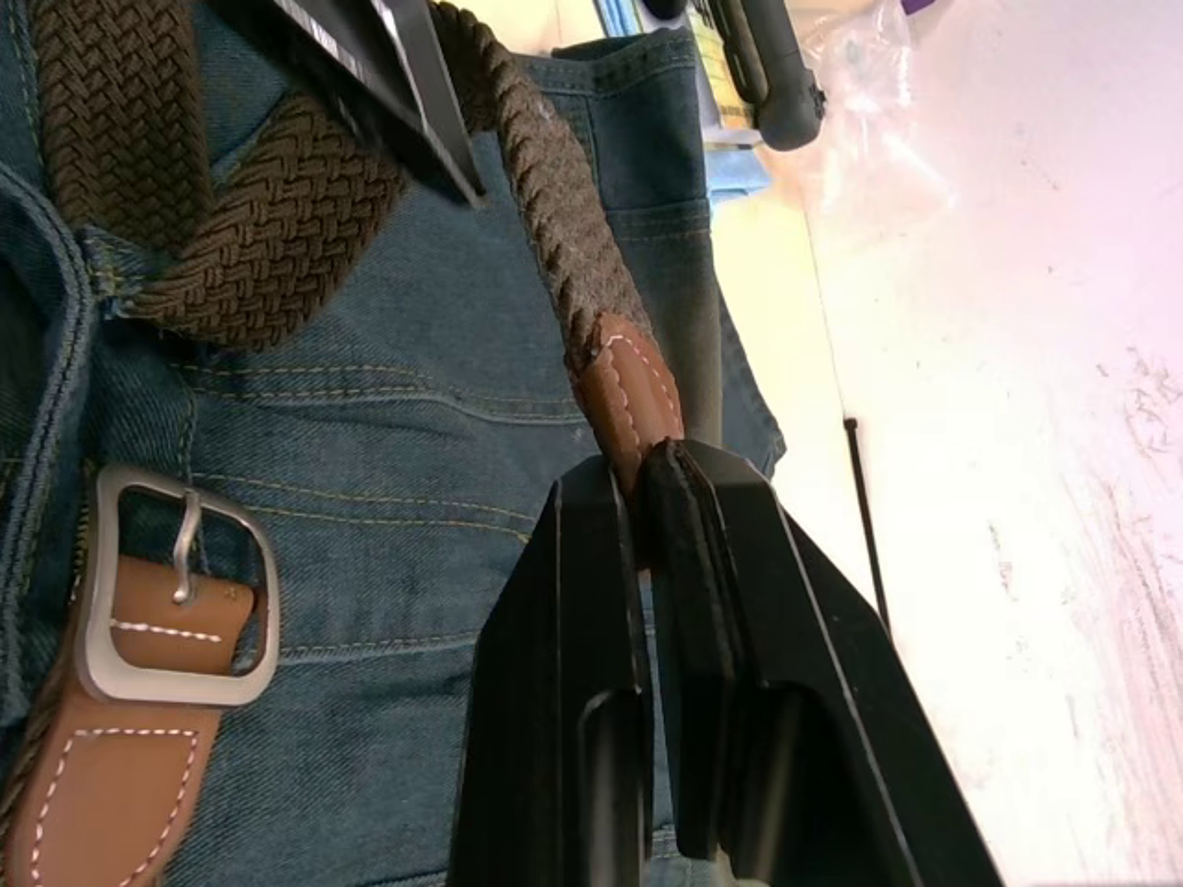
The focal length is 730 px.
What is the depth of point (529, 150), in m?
0.110
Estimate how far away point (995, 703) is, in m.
0.551
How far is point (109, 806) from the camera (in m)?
0.121
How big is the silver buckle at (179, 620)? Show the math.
Actual size ≈ 4.2 cm
Endpoints: (171, 702), (193, 490)
Apparent size = √((193 − 171)² + (702 − 490)²) = 213 px
